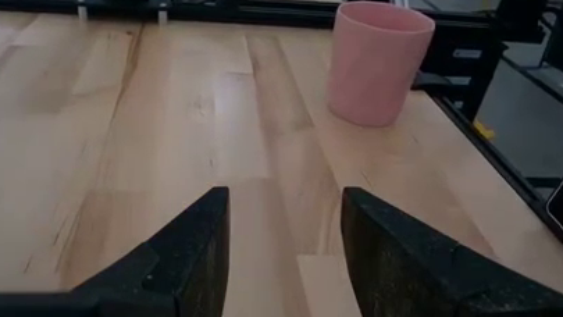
Depth of the spot at 446,270 from the viewer? 6.8 cm
Judge whether the spot at 131,216 lies more than 10 cm away from the camera. Write 1 for yes and 0 for no. 1
Give me the range from the camera to the spot at 484,43. 70.8 cm
